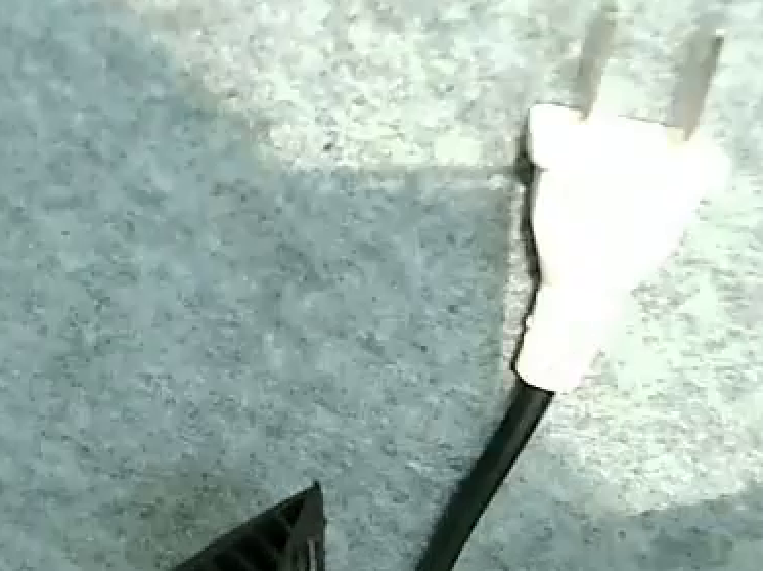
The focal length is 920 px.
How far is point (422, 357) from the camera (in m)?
0.142
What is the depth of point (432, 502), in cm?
15.9
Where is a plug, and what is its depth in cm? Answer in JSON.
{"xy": [620, 183], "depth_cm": 12.4}
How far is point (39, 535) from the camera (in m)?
0.178
